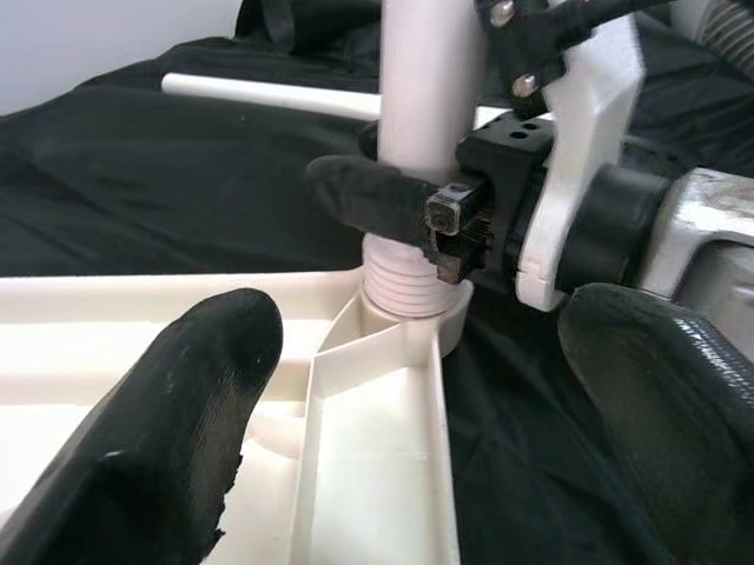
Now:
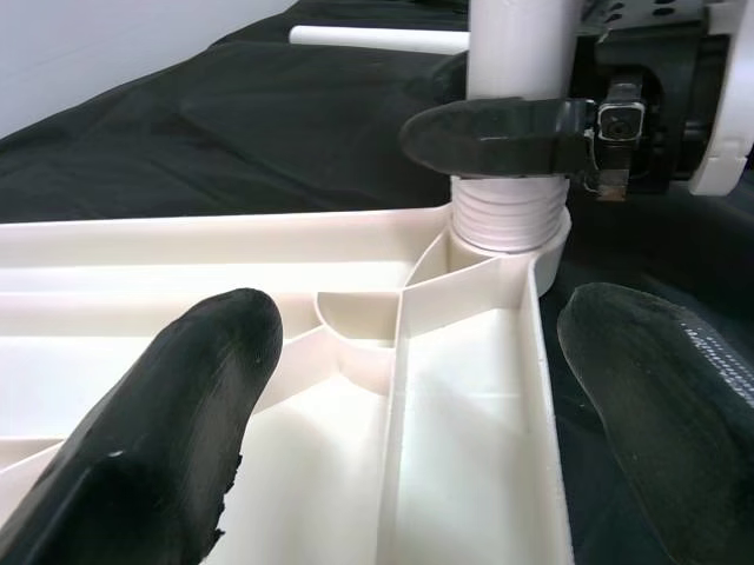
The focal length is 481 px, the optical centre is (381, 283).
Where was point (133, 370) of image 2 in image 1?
on the gripper
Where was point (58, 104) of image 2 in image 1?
out of view
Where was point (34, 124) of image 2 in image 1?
out of view
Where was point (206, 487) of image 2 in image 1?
on the gripper
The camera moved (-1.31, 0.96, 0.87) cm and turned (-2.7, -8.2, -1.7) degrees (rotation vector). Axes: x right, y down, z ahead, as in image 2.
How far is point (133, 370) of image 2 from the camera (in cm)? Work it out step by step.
Match in image 1: it moves with the camera, so can't triangulate
Depth by eye ~ 6.8 cm
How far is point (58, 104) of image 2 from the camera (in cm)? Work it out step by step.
Match in image 1: out of view, so can't triangulate
Depth by eye ~ 43.5 cm
